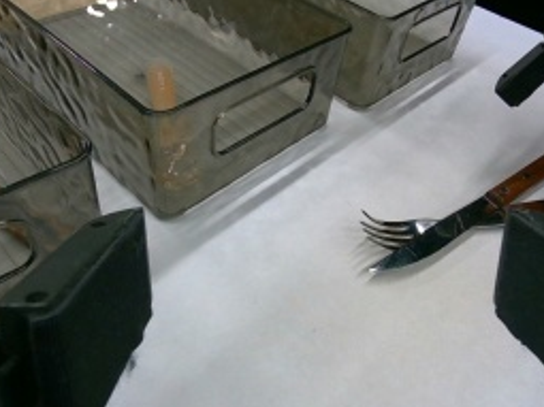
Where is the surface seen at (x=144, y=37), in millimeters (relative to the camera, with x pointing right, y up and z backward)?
(-109, 142, -397)

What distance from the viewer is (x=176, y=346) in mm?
216

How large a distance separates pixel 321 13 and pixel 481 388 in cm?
23.7

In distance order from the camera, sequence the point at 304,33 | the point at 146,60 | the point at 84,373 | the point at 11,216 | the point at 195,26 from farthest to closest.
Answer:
the point at 195,26 > the point at 146,60 > the point at 304,33 > the point at 11,216 > the point at 84,373

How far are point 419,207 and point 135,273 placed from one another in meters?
0.23

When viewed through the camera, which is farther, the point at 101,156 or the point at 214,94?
the point at 101,156

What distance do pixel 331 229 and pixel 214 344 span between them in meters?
0.10

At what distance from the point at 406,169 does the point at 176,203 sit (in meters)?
0.16

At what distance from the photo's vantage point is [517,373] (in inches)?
8.69

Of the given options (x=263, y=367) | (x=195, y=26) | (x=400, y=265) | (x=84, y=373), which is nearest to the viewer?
(x=84, y=373)

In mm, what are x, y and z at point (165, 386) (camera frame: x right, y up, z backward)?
(-46, -80, -203)

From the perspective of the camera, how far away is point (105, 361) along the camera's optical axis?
7.8 centimetres

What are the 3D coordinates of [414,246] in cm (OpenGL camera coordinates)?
(8.2, -2.4, -26.3)

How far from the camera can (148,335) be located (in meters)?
0.22

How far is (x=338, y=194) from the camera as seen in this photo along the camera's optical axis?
11.58 inches

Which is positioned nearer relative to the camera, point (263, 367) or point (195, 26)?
point (263, 367)

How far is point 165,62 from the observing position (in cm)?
37.3

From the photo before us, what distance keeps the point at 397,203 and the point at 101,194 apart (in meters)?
0.18

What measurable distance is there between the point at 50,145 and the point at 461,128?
11.33 inches

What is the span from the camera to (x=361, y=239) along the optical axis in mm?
270

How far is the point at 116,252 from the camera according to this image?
0.273ft

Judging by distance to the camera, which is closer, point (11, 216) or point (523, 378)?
point (11, 216)

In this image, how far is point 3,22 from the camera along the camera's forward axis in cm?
28.8
